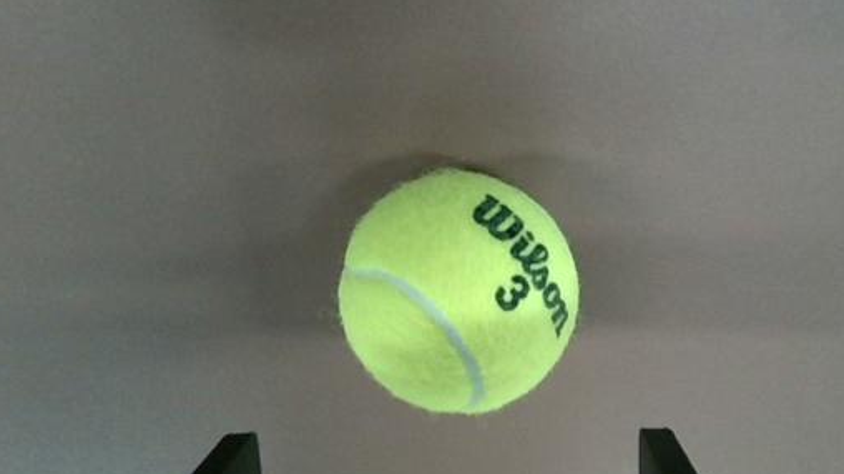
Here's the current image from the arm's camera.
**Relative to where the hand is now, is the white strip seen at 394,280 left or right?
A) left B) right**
A

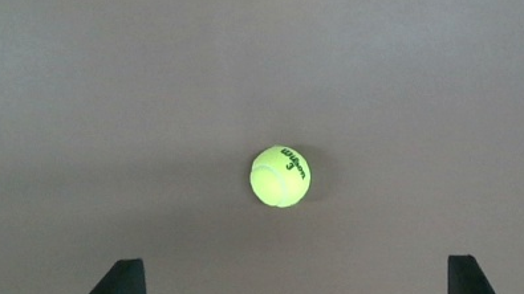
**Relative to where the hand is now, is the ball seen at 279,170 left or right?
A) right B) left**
B

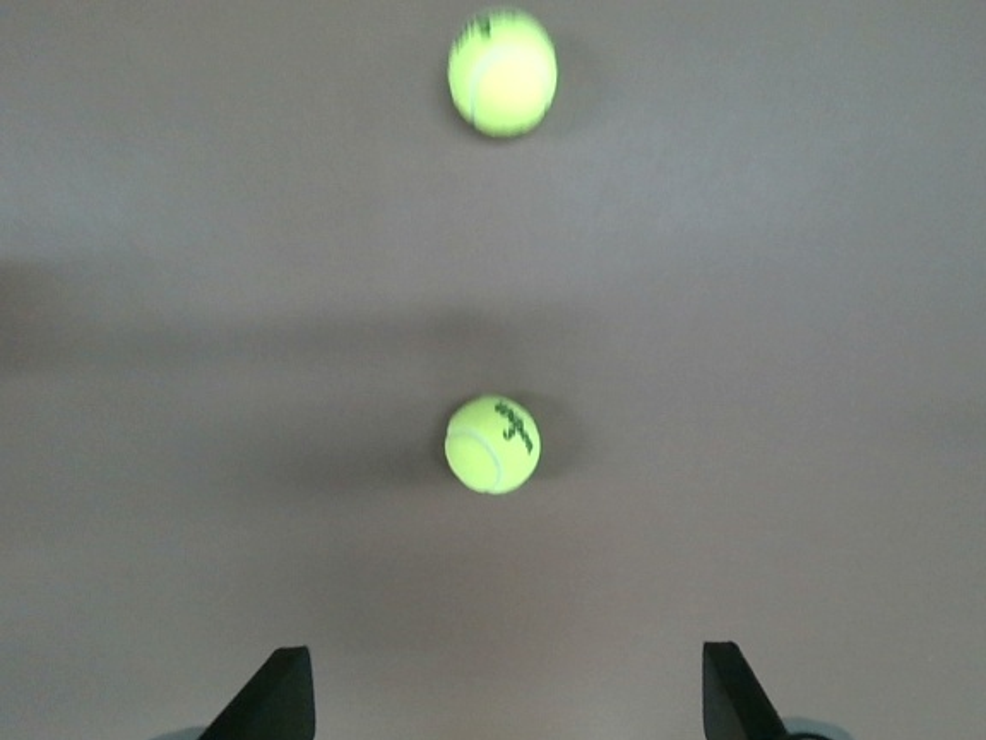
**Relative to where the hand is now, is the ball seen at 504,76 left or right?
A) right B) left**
B

